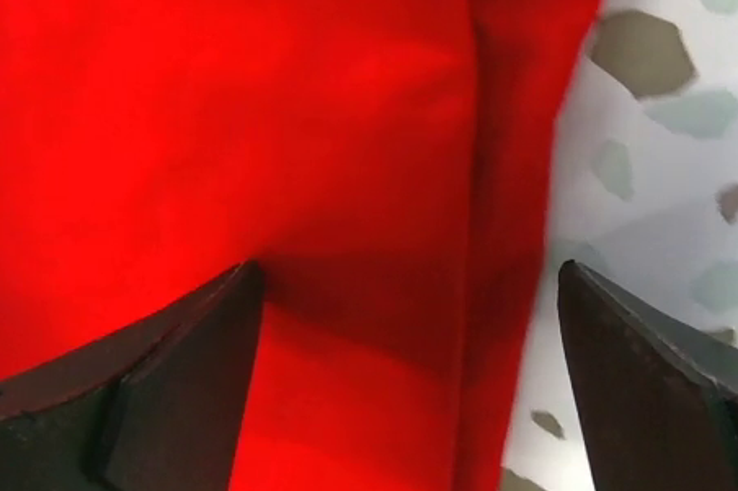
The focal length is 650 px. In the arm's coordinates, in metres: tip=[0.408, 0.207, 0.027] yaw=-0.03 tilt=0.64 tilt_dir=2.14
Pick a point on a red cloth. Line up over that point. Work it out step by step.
Red cloth: pixel (196, 38)
Where the gripper would land: (408, 279)
Gap right in the image ≈ -0.052 m
Gap up in the image ≈ 0.053 m
Image right, in the arm's axes = (cos(yaw), sin(yaw)) = (cos(-0.03), sin(-0.03)) = (1.000, -0.030)
Image up, in the arm's axes = (-sin(yaw), cos(yaw)) = (0.030, 1.000)
Move = gap right * image right + gap up * image up = -0.052 * (1.000, -0.030) + 0.053 * (0.030, 1.000) = (-0.050, 0.055) m
Target = tip + move = (0.408, 0.207) + (-0.050, 0.055) = (0.358, 0.262) m
Distance to move = sqrt((-0.050)^2 + 0.055^2) = 0.074 m
Already lined up (within 0.02 m)? 0.074 >= 0.02, so no
